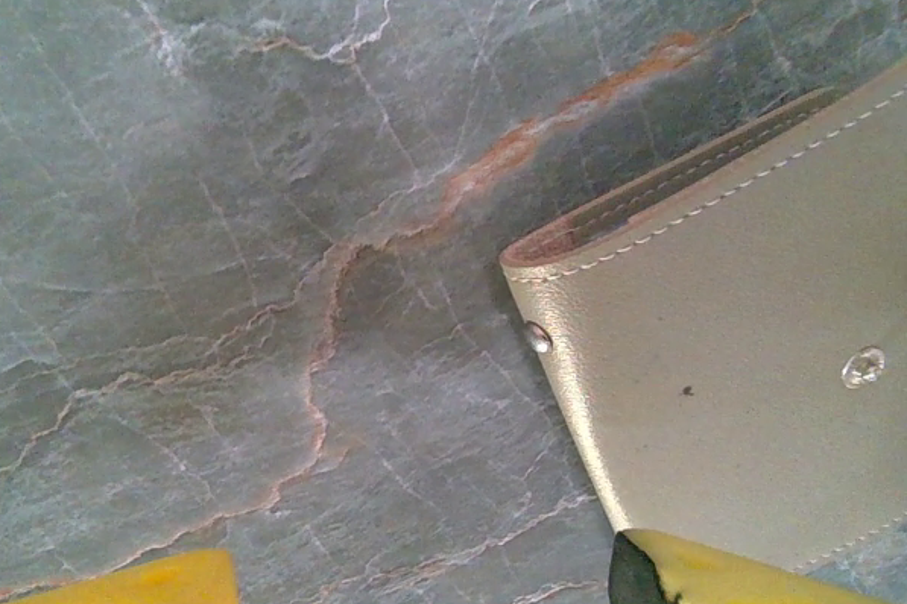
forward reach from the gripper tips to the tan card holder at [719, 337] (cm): 3.0
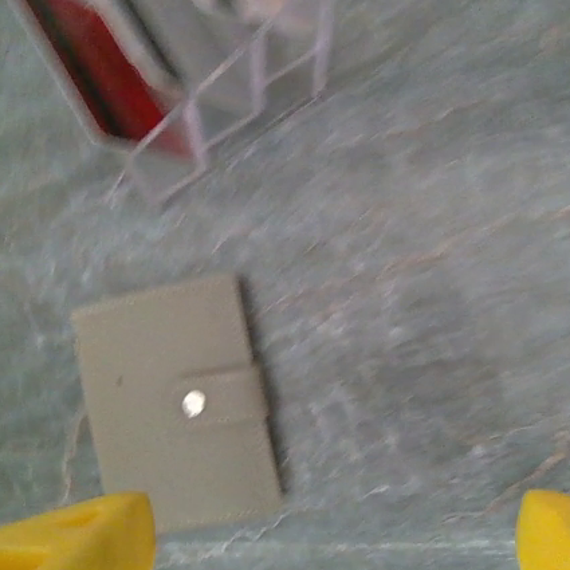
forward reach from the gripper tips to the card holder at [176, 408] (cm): 11.9
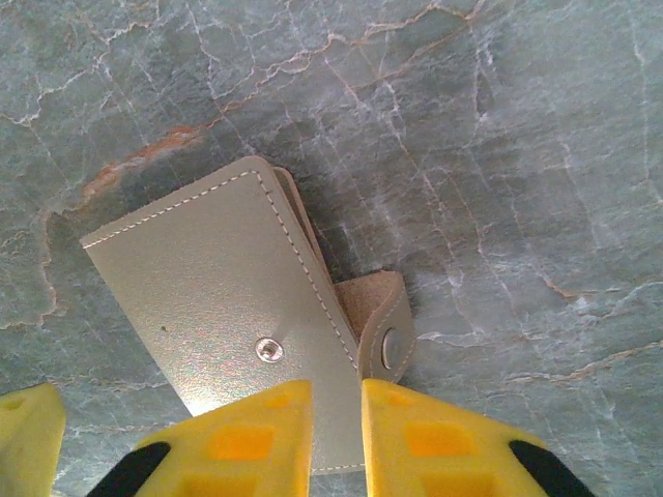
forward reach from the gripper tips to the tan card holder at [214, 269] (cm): 3.1
